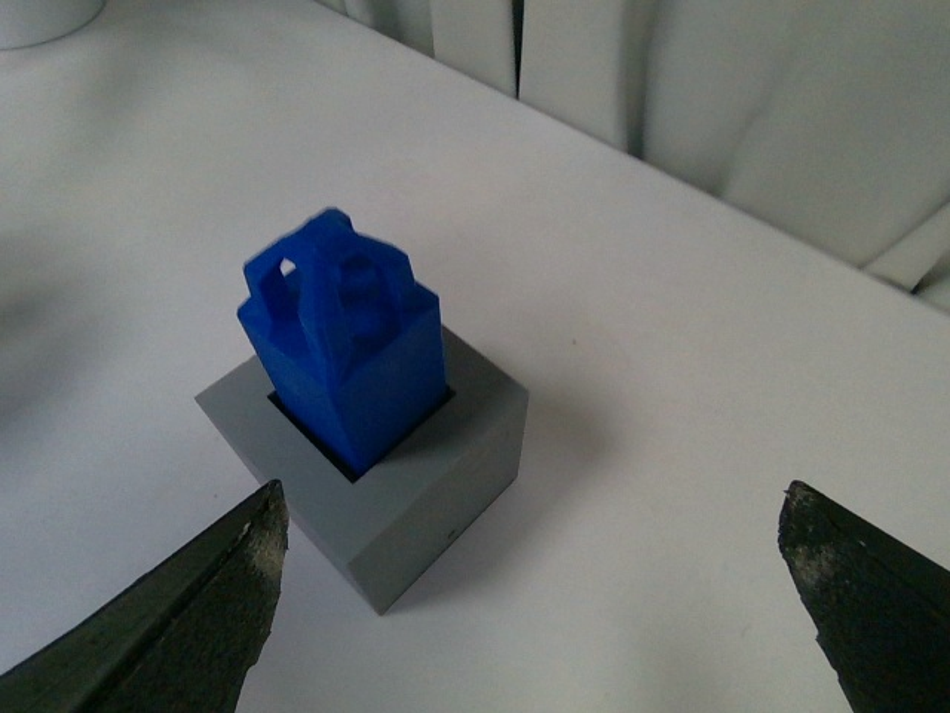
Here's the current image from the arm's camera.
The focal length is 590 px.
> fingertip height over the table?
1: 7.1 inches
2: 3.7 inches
1
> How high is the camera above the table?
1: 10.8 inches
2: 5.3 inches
1
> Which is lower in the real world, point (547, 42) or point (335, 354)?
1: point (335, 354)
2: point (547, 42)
2
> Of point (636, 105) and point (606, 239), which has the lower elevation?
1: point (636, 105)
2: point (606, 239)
2
